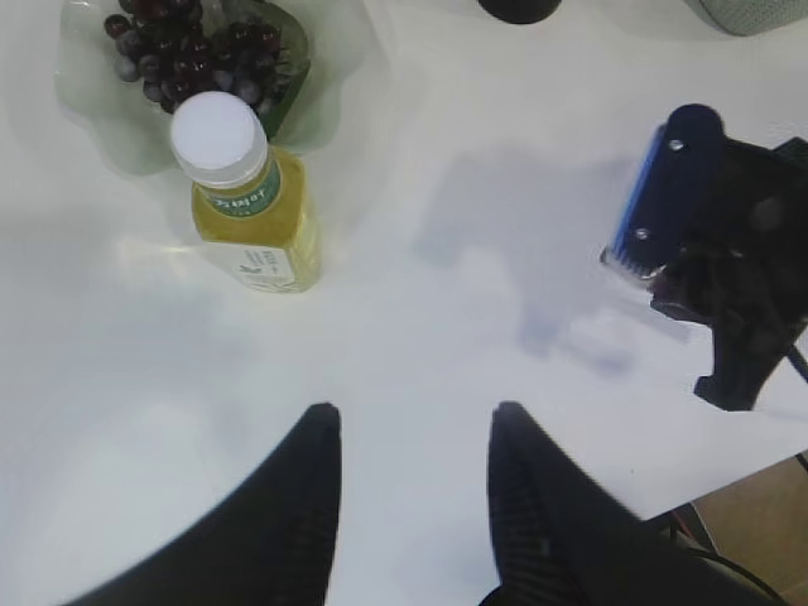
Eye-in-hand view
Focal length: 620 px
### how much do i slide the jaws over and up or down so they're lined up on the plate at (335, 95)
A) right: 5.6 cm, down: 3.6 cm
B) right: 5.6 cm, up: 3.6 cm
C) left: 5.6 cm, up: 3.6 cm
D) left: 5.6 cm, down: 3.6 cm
C

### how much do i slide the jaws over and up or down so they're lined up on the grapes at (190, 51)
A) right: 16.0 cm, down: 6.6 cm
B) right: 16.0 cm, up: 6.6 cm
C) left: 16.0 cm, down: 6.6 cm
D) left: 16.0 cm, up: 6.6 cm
D

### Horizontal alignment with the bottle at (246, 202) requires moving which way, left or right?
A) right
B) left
B

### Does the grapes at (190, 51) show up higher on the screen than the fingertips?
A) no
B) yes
B

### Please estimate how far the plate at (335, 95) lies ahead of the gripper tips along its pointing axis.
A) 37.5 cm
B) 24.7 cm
A

